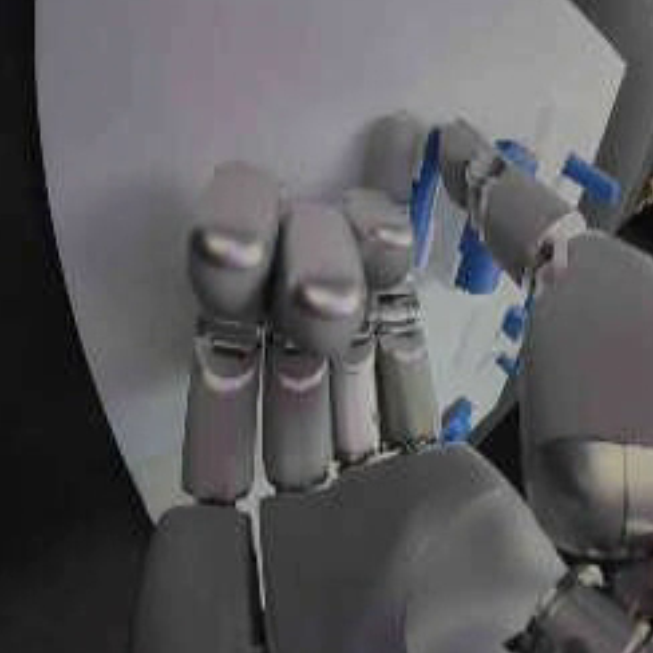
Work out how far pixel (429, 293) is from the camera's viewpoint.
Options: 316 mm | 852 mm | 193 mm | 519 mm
193 mm
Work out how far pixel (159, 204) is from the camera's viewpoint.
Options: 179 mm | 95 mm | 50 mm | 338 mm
95 mm
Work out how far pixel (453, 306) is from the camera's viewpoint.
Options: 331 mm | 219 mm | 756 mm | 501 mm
219 mm
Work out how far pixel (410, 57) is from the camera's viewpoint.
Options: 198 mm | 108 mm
108 mm
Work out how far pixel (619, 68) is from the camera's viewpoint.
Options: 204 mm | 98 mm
204 mm
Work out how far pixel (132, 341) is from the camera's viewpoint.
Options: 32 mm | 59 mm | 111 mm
111 mm
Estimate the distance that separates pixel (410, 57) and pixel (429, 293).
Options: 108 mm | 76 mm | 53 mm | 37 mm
108 mm
